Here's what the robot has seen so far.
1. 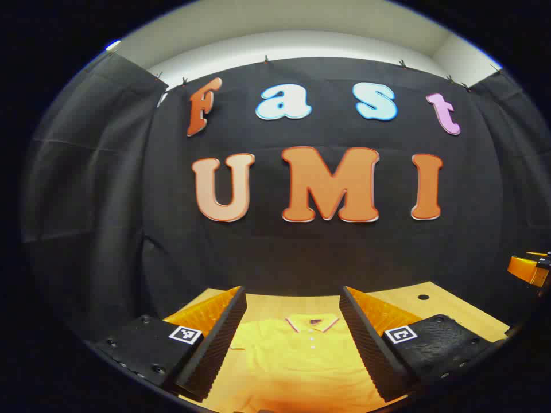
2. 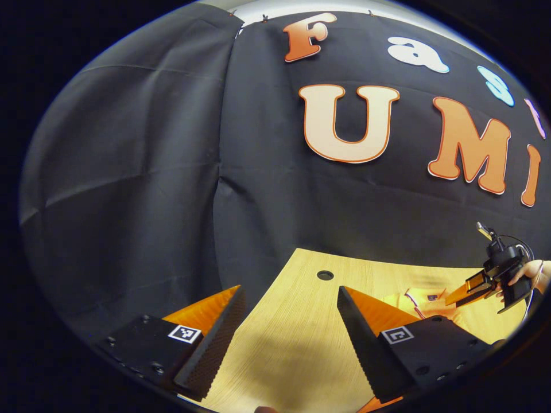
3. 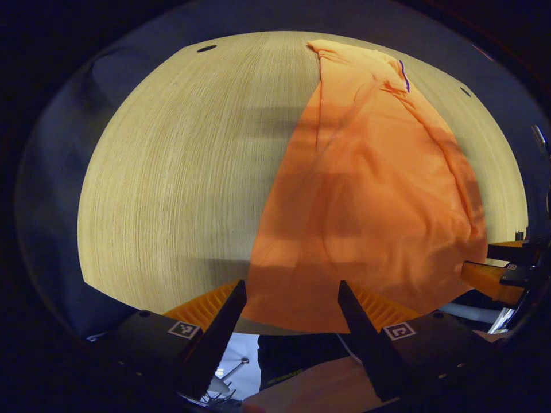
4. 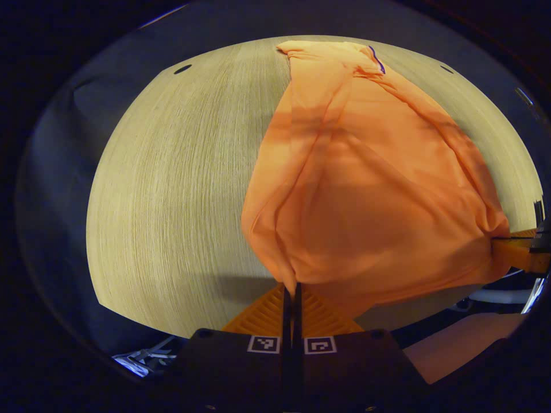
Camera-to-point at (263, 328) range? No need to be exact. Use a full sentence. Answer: Looking through the camera, the point at (263, 328) is about 8 centimeters away.
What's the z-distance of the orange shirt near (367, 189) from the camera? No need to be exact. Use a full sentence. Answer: The camera is separated from the orange shirt near (367, 189) by 15 centimeters.
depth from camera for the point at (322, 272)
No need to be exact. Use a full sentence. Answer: The depth of the point at (322, 272) is 14 centimeters.
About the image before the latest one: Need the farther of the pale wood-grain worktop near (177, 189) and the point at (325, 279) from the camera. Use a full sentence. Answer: Given the pale wood-grain worktop near (177, 189) and the point at (325, 279), the farther one from the lens is the pale wood-grain worktop near (177, 189).
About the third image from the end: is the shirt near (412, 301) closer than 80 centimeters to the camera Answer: Yep.
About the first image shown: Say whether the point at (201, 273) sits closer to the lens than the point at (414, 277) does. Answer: Nope.
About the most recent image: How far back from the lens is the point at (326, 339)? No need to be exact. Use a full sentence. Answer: The image puts the point at (326, 339) at a depth of 6 centimeters.
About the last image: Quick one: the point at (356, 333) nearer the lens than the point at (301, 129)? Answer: Yep.
